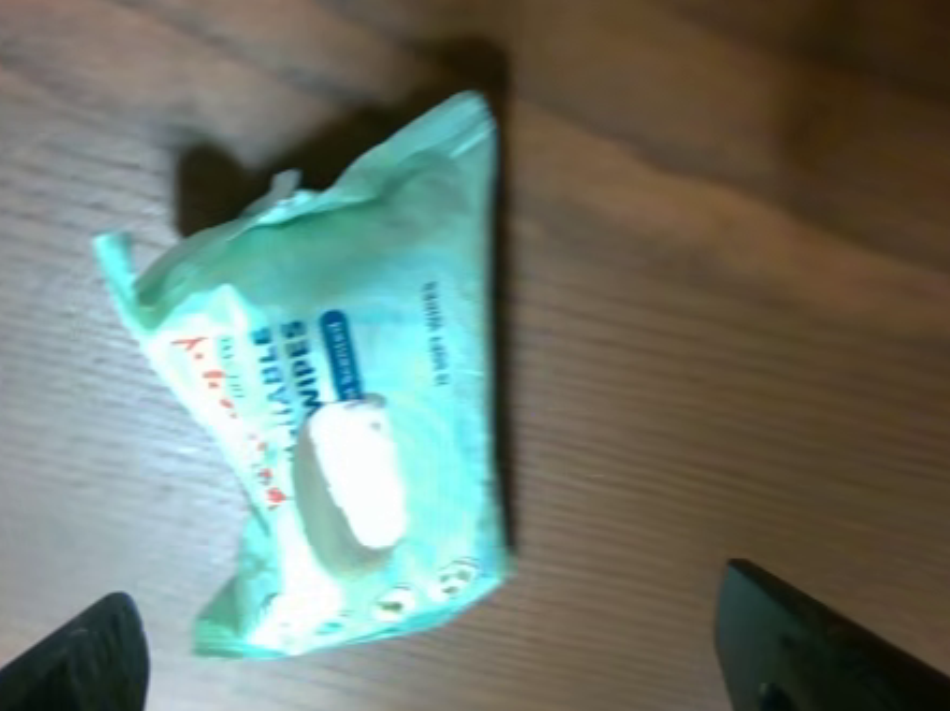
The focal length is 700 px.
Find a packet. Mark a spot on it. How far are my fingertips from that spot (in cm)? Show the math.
Where the fingertips would meet: at (407, 634), depth ≈ 9.5 cm
Packet: at (308, 318), depth ≈ 12.1 cm
Ahead = object depth − fingertip depth = 12.1 − 9.5 = 2.6 cm
Right of the fingertips ≈ -1.7 cm
Down from the fingertips ≈ -4.5 cm
Straight-line distance = √(ahead² + right² + down²) = √(2.6² + (-1.7)² + (-4.5)²) = 5.5 cm
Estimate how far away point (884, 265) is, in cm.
15.3
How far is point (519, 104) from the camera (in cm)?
13.7
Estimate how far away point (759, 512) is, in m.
0.19
